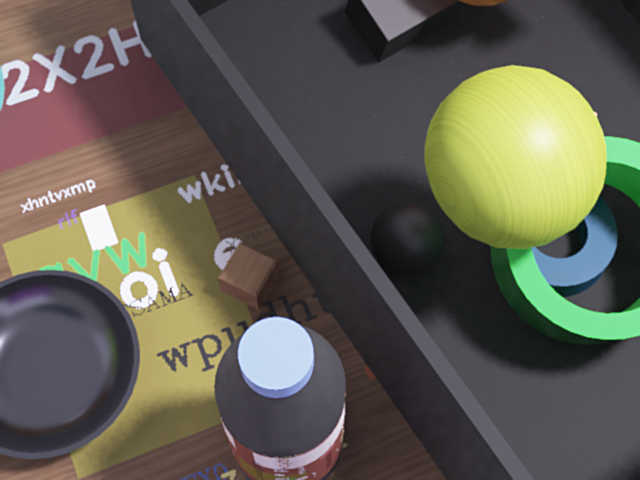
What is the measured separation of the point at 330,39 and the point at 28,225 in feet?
0.68

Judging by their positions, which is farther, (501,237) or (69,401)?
(69,401)

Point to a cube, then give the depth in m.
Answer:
[249, 275], 0.633 m

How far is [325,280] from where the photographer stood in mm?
615

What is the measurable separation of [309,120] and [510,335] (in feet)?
0.55

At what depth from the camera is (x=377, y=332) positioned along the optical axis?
573 mm

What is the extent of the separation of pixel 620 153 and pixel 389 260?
0.13 metres

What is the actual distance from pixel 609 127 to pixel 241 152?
8.51 inches

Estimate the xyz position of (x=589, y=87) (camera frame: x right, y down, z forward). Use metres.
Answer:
(0.157, -0.089, 0.698)

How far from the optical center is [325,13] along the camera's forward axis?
28.28 inches

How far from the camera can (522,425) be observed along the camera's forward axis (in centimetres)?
62.2

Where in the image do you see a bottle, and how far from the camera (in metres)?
(282, 402), 0.494 metres

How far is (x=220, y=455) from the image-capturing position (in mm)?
620

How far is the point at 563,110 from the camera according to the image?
520 millimetres

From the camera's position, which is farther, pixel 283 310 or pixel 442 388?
pixel 283 310

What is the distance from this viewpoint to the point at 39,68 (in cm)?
70.8

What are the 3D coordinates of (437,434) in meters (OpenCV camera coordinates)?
(0.056, 0.093, 0.576)

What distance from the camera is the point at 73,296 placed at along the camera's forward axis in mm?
640

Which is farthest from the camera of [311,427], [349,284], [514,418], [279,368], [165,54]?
[165,54]
